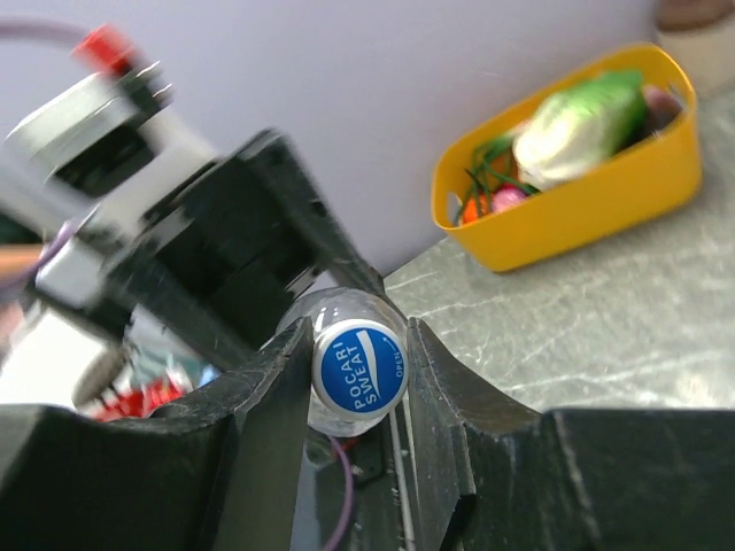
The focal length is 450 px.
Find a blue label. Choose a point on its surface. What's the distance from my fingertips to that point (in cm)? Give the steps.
Where the fingertips would meet: at (359, 329), depth ≈ 14.9 cm
Blue label: at (363, 372), depth ≈ 13.6 cm
Forward = object depth - fingertip depth = 13.6 - 14.9 = -1.3 cm
Right of the fingertips ≈ 0.2 cm
Down from the fingertips ≈ 1.1 cm
Distance = sqrt(forward^2 + right^2 + down^2) = sqrt((-1.3)^2 + 0.2^2 + 1.1^2) = 1.7 cm
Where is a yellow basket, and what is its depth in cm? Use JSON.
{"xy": [651, 177], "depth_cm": 47.4}
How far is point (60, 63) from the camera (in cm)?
59.3
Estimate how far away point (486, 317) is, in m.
0.603
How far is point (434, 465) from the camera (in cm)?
7.4
